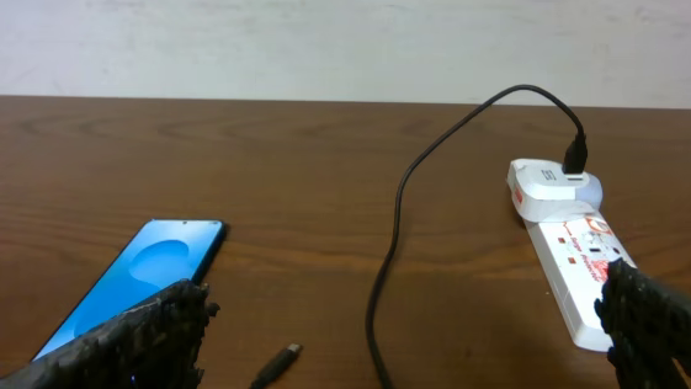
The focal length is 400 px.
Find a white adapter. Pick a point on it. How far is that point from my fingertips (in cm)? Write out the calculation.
Where the fingertips would meet: pixel (389, 312), depth ≈ 9.5 cm
White adapter: pixel (557, 198), depth ≈ 32.5 cm
Forward = object depth − fingertip depth = 32.5 − 9.5 = 23.0 cm
Right of the fingertips ≈ 13.6 cm
Down from the fingertips ≈ -0.8 cm
Straight-line distance = √(forward² + right² + down²) = √(23.0² + 13.6² + (-0.8)²) = 26.7 cm
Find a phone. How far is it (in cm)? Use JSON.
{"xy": [168, 254], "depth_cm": 32.3}
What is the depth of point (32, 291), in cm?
30.5
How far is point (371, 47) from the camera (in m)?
0.567
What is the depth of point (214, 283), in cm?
31.1
